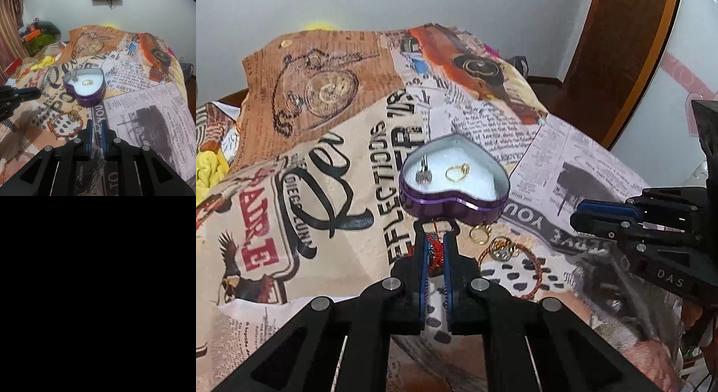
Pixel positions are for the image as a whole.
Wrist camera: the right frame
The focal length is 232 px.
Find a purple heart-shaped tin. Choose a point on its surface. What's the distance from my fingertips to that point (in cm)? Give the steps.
Where the fingertips would meet: at (436, 241), depth ~ 13.1 cm
Purple heart-shaped tin: at (455, 201), depth ~ 19.6 cm
Ahead = object depth - fingertip depth = 19.6 - 13.1 = 6.5 cm
Right of the fingertips ~ 1.6 cm
Down from the fingertips ~ -1.7 cm
Straight-line distance = sqrt(ahead**2 + right**2 + down**2) = sqrt(6.5**2 + 1.6**2 + (-1.7)**2) = 6.9 cm
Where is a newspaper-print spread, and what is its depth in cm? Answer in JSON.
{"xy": [324, 201], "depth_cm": 23.0}
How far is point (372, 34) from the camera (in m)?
0.64
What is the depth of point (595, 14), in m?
1.20
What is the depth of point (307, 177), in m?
0.23
